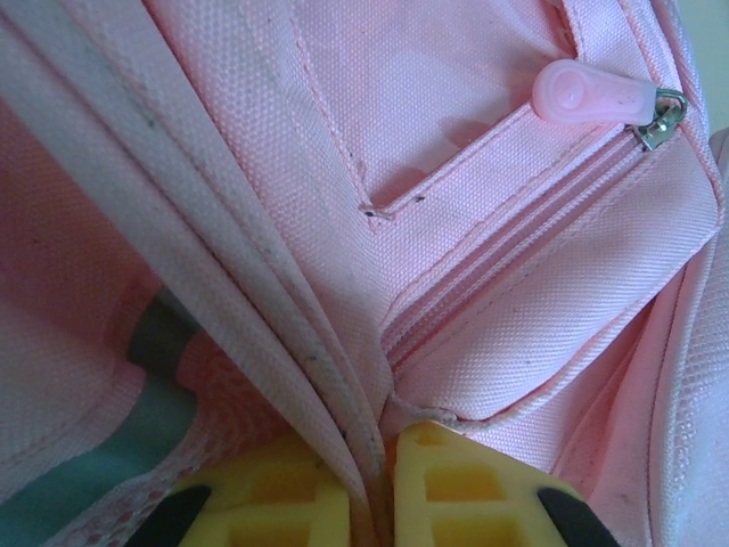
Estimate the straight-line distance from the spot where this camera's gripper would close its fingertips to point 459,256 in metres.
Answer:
0.044

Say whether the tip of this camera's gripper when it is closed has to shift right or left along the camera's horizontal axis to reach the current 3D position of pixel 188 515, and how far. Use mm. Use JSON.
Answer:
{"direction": "left", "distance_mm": 24}

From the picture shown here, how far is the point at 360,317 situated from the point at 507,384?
0.114 feet

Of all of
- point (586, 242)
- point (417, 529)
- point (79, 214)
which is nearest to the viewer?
point (417, 529)

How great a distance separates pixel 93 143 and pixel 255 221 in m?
0.025

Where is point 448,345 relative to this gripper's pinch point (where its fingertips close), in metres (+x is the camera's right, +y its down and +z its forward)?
(0.017, -0.019, 0.002)

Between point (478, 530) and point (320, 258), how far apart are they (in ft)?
0.163

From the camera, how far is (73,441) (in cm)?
7.6

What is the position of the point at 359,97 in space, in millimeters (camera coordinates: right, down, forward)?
(-1, -36, 91)

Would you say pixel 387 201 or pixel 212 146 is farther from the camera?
pixel 387 201

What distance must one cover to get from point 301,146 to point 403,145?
0.026 meters

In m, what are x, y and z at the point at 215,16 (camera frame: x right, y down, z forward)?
(-0.022, -0.039, 0.066)

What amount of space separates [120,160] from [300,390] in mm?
43

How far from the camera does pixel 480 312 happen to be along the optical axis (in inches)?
3.86

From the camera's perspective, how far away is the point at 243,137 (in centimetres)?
7.2

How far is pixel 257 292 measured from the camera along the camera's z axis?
7.2cm

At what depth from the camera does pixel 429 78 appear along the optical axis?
0.321 feet

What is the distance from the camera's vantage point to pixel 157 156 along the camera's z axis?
2.51 inches

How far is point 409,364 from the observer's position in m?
0.096

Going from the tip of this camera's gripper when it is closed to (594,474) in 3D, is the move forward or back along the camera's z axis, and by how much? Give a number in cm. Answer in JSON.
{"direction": "forward", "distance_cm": 2.4}

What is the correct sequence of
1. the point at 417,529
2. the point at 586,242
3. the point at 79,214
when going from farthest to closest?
1. the point at 586,242
2. the point at 79,214
3. the point at 417,529

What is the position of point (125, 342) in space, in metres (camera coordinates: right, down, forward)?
(-0.045, 0.013, 0.086)

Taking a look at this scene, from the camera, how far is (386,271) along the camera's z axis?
9.5cm

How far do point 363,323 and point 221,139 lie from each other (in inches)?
1.67

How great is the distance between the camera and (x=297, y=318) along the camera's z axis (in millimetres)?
75

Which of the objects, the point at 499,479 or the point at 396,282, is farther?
the point at 396,282
